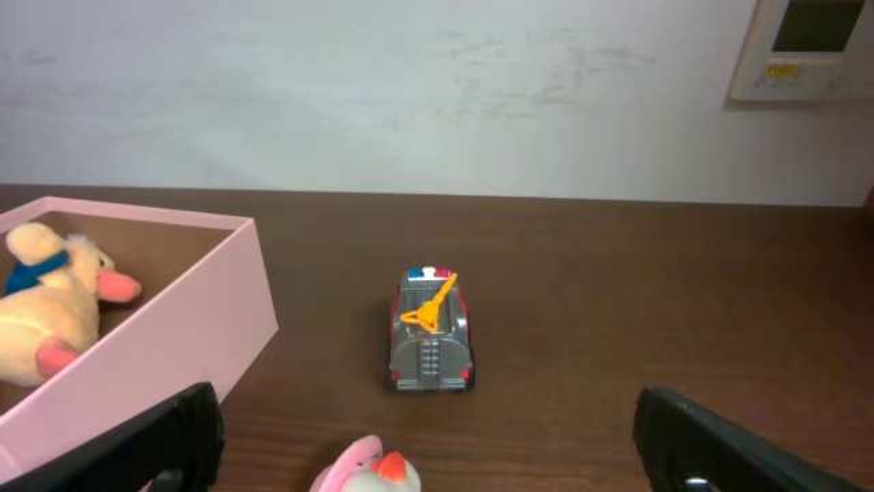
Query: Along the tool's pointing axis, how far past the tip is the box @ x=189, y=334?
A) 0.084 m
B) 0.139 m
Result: B) 0.139 m
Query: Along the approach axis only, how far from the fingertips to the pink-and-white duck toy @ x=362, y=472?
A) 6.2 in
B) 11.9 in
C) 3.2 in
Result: C) 3.2 in
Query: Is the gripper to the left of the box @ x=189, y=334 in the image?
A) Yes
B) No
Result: B) No
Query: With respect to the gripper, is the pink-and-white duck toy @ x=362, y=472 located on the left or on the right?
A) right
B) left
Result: B) left
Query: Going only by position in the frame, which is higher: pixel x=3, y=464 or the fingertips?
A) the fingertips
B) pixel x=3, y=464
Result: A) the fingertips
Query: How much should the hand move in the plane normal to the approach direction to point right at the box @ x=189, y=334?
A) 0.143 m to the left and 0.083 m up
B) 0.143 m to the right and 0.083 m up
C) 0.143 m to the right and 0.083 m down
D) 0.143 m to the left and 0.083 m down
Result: D) 0.143 m to the left and 0.083 m down
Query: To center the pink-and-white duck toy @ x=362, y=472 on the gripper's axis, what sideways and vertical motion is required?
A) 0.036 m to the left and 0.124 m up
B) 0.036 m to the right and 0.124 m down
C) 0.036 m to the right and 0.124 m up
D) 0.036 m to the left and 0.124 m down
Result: D) 0.036 m to the left and 0.124 m down
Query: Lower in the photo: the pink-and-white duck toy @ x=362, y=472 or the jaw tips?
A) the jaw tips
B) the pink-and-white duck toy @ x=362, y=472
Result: B) the pink-and-white duck toy @ x=362, y=472
